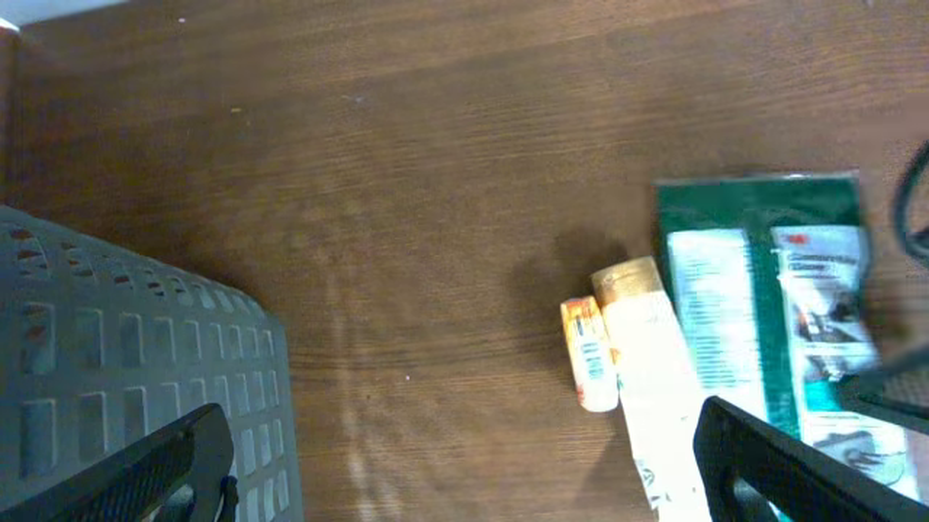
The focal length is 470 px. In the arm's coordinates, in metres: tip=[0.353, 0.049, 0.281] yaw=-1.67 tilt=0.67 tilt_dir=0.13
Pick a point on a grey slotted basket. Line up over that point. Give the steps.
Grey slotted basket: at (140, 341)
Spot straight below the gripper: (527, 373)
Gap right in the image ≈ -0.177 m
Gap up in the image ≈ 0.019 m
Image right, in the arm's axes = (cos(yaw), sin(yaw)) = (cos(-1.67), sin(-1.67)) = (-0.099, -0.995)
Image up, in the arm's axes = (-sin(yaw), cos(yaw)) = (0.995, -0.099)
Move = gap right * image right + gap up * image up = -0.177 * (-0.099, -0.995) + 0.019 * (0.995, -0.099) = (0.036, 0.174) m
Target = tip + move = (0.353, 0.049) + (0.036, 0.174) = (0.389, 0.223) m
Distance to move = sqrt(0.036^2 + 0.174^2) = 0.178 m
Lined up before moving (within 0.02 m)? 0.178 >= 0.02, so no
